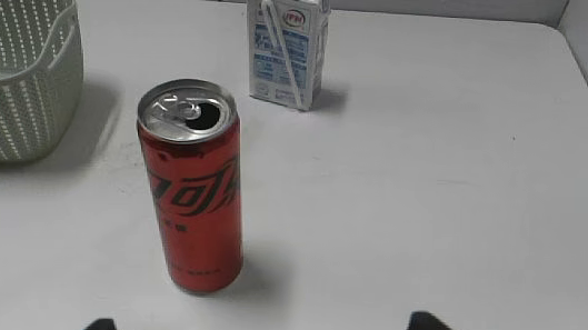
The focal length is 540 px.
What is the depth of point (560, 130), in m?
0.493
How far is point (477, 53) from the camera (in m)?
0.577
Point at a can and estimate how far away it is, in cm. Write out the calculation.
Location: (187, 117)
Edge pixels: (151, 186), (239, 185)
Size in pixels = √((239 − 151)² + (186 − 185)²) = 88 px
True size ≈ 4.9 cm
Depth = focal length × true size / size in pixels = 540 × 4.9 / 88 = 30.1 cm
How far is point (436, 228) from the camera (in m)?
0.415
